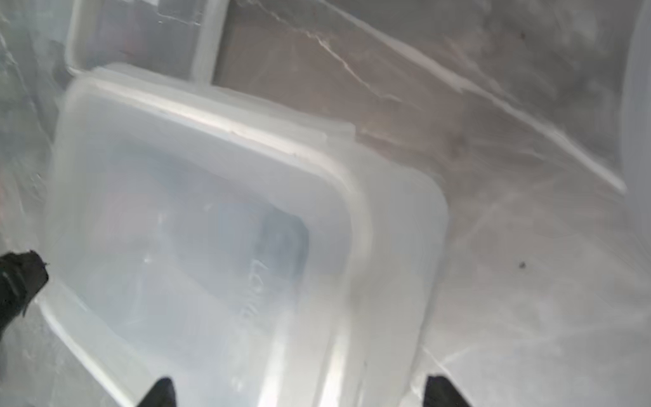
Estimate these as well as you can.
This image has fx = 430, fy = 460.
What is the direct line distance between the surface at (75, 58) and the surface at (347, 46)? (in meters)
0.264 m
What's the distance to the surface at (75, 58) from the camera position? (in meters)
0.335 m
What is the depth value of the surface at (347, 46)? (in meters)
0.204 m
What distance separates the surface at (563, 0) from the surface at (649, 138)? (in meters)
0.053 m
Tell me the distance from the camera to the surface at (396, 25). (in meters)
0.192 m
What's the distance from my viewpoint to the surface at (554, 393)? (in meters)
0.168 m
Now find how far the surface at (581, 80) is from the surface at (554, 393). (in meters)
0.104 m
